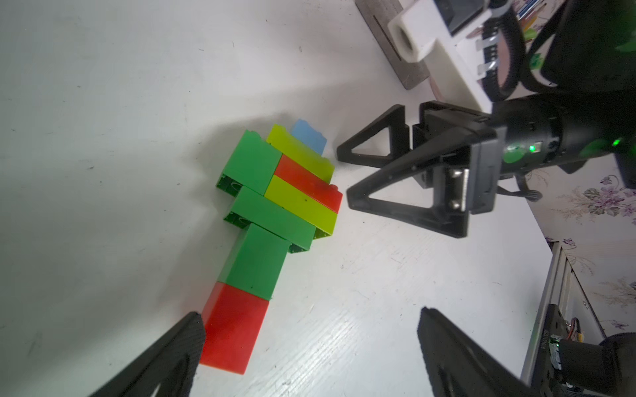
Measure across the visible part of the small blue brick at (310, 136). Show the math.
True size ≈ 3.3 cm
Endpoints: (294, 125), (325, 146)
Size in pixels = √((325 − 294)² + (146 − 125)²) = 37 px
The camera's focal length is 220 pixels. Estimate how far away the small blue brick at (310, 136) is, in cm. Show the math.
Distance from the camera = focal length × true size / size in pixels = 220 × 3.3 / 37 = 19.6 cm
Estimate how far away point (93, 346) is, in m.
0.12
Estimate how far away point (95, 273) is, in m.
0.13
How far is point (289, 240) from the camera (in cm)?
16.1
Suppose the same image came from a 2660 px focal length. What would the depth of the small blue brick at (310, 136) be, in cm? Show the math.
Distance from the camera = focal length × true size / size in pixels = 2660 × 3.3 / 37 = 237.2 cm
